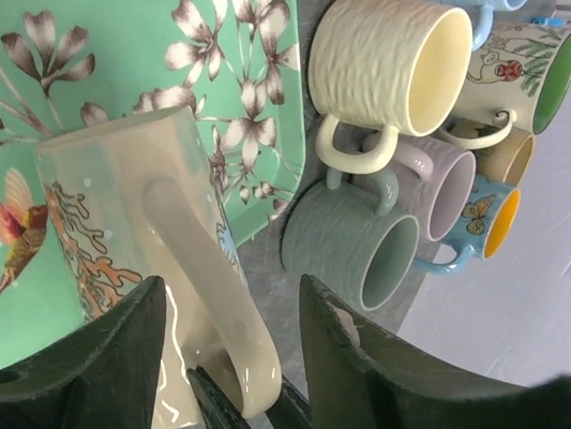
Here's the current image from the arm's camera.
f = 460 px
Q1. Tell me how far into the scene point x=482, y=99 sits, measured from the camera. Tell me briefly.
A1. Roughly 49.4 centimeters from the viewpoint.

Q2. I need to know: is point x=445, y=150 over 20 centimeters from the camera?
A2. Yes.

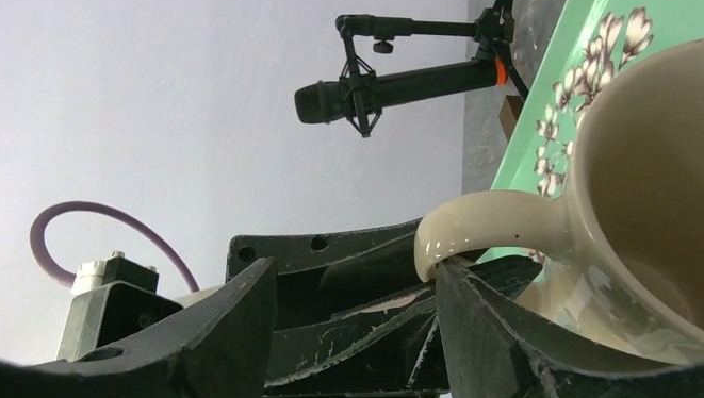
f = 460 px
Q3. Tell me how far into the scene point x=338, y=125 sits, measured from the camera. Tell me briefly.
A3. Roughly 75.1 centimeters from the viewpoint.

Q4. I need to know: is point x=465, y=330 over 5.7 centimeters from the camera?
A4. Yes.

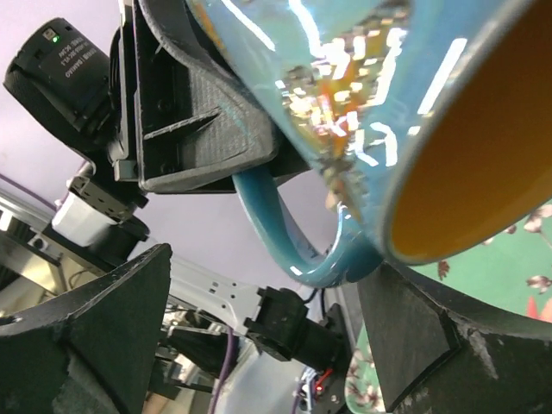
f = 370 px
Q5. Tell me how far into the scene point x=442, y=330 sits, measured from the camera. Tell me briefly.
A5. Roughly 7.6 centimeters from the viewpoint.

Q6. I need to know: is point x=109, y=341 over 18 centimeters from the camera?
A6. No.

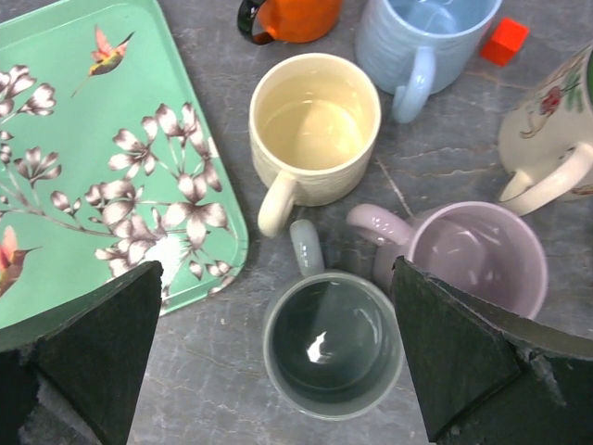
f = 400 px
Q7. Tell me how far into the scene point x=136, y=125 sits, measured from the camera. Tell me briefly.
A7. Roughly 35.9 centimeters from the viewpoint.

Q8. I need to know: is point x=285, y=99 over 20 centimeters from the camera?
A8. Yes.

